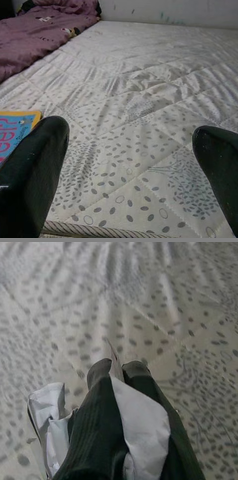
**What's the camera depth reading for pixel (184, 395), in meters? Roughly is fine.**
Approximately 0.17 meters.

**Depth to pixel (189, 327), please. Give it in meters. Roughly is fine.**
Depth: 0.22 meters.

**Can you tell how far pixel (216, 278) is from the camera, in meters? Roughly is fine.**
Maybe 0.30 meters.

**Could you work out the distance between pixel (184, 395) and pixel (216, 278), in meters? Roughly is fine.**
Roughly 0.21 meters in a straight line.

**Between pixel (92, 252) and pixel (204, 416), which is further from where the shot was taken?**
Pixel (92, 252) is farther.

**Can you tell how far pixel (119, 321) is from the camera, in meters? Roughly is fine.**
Its depth is about 0.21 meters.

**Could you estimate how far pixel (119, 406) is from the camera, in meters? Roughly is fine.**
About 0.06 meters from the camera.

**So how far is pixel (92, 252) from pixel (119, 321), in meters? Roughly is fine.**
0.14 meters or so.

